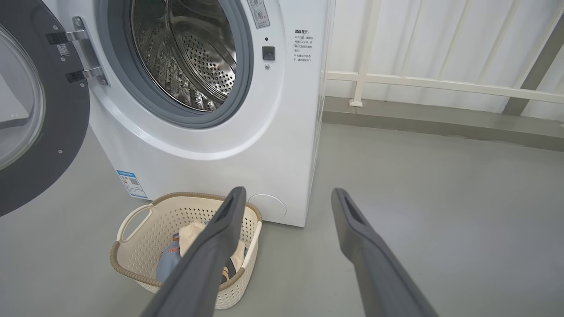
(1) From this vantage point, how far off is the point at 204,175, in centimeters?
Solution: 55.3 cm
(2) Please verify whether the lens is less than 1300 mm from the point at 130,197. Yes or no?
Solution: Yes
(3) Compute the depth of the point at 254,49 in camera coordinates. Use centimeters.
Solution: 37.0 cm
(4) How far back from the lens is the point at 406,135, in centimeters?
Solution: 103.3 cm
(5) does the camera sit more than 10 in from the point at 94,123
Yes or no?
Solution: Yes
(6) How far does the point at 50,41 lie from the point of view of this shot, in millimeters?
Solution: 365 mm
